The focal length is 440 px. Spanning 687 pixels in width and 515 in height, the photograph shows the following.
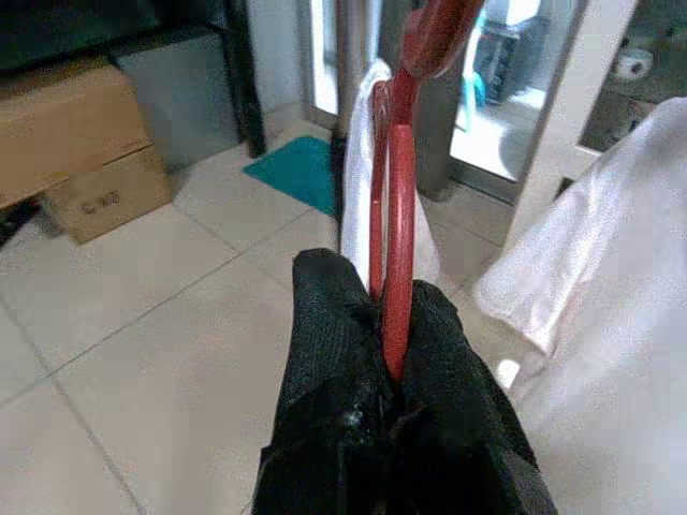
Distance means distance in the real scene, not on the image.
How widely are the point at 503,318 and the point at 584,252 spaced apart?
0.122 m

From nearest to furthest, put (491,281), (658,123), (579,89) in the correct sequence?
(658,123) → (491,281) → (579,89)

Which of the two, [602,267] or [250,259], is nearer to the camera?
[602,267]

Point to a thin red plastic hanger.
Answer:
[395,215]

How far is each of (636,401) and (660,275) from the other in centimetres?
8.8

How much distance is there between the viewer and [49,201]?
1.150m

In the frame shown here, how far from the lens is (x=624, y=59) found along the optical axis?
0.685 metres

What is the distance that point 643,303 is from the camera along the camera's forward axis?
11.05 inches

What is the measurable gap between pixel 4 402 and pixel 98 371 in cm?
18.6

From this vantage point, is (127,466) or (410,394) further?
(127,466)

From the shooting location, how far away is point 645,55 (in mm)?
680

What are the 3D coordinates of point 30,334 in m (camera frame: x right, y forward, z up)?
(-0.764, 1.048, -0.195)

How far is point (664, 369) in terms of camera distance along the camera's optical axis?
10.34 inches

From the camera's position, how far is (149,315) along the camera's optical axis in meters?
1.081

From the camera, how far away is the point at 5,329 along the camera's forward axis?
3.465ft

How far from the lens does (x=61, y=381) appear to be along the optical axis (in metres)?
0.958

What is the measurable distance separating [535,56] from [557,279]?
0.962 metres

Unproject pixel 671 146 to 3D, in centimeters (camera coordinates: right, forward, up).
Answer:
(19.9, 26.3, 6.5)
